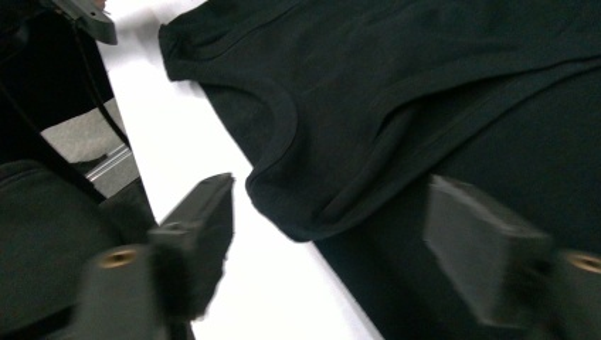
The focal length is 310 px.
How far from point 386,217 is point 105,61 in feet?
1.093

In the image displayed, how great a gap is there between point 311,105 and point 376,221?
90 millimetres

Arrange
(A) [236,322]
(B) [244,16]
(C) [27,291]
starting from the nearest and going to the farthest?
(A) [236,322] → (C) [27,291] → (B) [244,16]

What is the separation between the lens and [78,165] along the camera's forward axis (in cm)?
125.7

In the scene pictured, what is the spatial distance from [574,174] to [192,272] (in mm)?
162

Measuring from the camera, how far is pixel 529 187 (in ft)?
0.455

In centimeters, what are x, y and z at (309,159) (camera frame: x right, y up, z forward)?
(0.6, 0.7, 18.4)

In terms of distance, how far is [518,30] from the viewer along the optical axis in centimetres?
18.2

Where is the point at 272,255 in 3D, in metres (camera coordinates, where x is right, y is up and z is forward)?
(-0.014, -0.045, 0.164)

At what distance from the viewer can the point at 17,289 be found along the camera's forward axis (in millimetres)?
213

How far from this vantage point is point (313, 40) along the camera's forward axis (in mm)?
235

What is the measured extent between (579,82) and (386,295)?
0.145 m

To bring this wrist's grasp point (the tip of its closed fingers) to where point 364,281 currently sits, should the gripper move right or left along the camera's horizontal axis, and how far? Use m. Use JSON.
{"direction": "right", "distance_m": 0.022}

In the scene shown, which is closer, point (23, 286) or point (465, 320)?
point (465, 320)

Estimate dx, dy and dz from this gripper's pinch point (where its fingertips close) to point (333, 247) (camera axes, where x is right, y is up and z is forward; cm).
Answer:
(0.8, -3.0, 4.3)

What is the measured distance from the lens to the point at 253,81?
0.763ft

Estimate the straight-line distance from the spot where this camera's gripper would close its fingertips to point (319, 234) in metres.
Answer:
0.050

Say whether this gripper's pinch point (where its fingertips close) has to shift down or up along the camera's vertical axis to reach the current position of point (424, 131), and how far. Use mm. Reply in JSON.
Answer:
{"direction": "up", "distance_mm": 30}

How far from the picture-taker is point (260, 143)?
201mm

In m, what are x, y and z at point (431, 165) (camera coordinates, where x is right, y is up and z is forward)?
(0.067, 0.003, 0.157)

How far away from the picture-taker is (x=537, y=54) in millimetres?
170

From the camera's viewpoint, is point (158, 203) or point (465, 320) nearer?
point (465, 320)

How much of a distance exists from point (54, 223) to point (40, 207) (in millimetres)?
23

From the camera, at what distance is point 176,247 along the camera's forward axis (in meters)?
0.066

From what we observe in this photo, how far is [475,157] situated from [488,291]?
9.9cm

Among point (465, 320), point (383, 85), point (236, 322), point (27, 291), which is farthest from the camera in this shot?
point (27, 291)

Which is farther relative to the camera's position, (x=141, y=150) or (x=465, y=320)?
(x=141, y=150)
